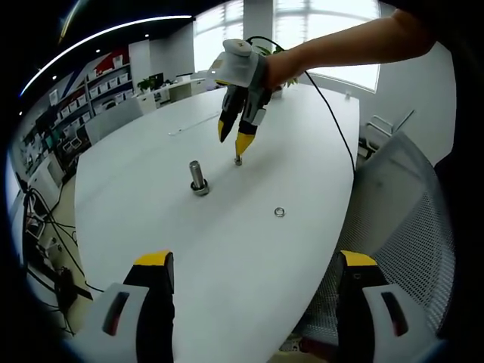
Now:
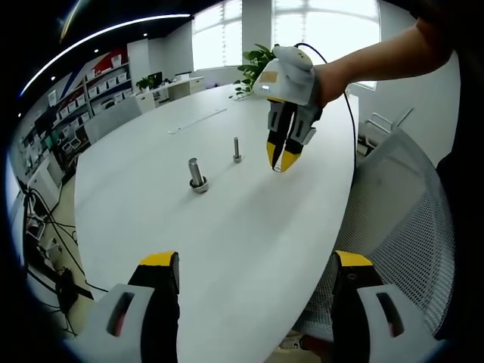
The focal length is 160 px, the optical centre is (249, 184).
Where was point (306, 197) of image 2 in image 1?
[307, 200]
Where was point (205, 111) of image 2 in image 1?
[206, 113]
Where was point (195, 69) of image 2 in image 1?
[196, 71]
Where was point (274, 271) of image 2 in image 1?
[275, 274]
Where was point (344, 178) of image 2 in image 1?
[345, 182]
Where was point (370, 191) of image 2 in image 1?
[370, 194]
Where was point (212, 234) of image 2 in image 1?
[214, 237]
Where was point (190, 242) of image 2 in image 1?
[191, 244]
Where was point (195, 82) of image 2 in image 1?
[196, 84]
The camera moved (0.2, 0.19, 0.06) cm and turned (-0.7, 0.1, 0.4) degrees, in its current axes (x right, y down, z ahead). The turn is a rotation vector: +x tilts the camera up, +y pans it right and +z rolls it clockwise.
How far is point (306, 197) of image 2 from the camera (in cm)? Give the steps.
In image 1: (307, 200)
Lens distortion: small
Without the rotation = (307, 200) rotated by (0.7, -0.1, -0.4) degrees = (307, 198)
Parallax in x = 307 − 306 = 1 px, too small to triangulate
Depth by eye ≈ 28.4 cm
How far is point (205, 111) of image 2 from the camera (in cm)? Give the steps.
In image 1: (206, 113)
Lens distortion: too large to triangulate
Depth by eye ≈ 67.8 cm
